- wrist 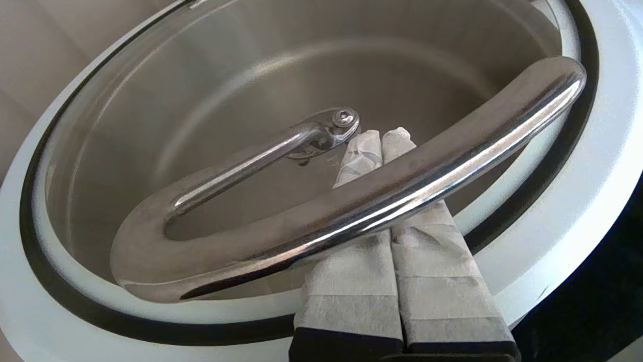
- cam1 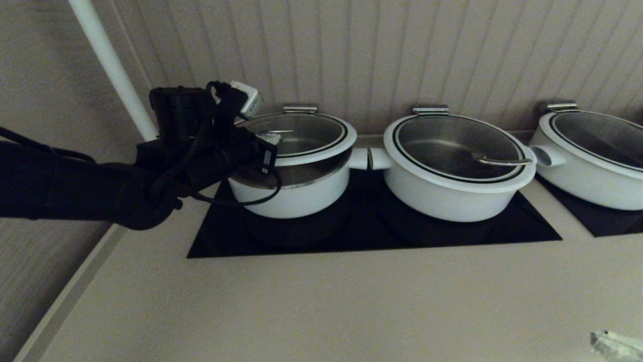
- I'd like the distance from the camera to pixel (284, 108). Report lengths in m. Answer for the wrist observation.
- The camera sees pixel (284, 108) at a depth of 0.381 metres.
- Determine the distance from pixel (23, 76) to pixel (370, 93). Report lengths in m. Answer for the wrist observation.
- Straight-line distance, pixel (23, 76) to pixel (370, 93): 0.316 metres.
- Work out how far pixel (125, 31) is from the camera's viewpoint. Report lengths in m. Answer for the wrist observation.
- In camera coordinates, pixel (125, 31) has a depth of 0.412 metres.
